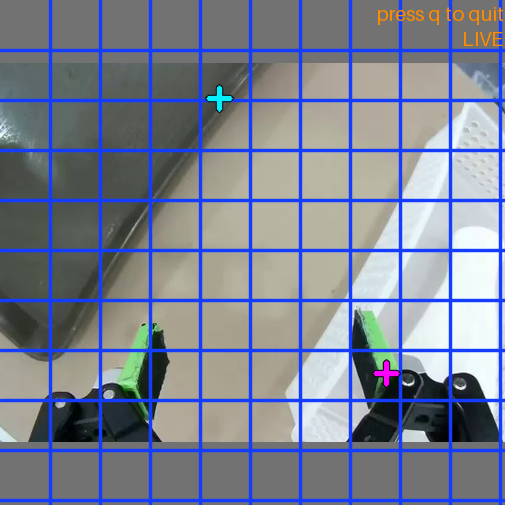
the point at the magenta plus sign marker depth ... 9.4 centimetres
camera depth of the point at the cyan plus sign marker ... 24.8 centimetres
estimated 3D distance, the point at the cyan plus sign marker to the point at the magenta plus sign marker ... 23.5 centimetres
